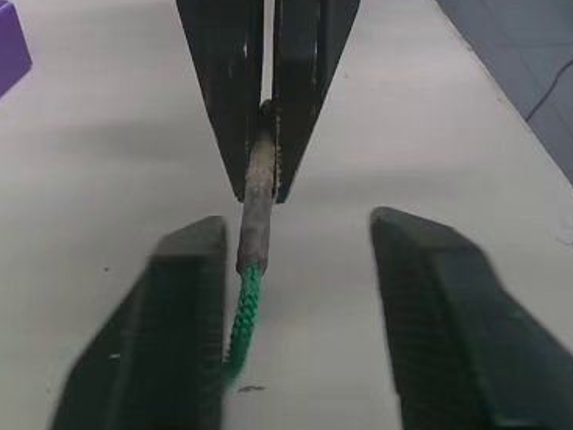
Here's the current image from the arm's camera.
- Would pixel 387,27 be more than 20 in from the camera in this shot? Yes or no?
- No
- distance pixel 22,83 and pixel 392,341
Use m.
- Approximately 0.189 m
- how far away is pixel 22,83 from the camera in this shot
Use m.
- Approximately 0.225 m
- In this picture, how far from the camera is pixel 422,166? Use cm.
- Approximately 19.2 cm
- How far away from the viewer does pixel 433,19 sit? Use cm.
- Approximately 25.4 cm
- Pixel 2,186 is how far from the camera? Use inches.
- Approximately 7.3 in
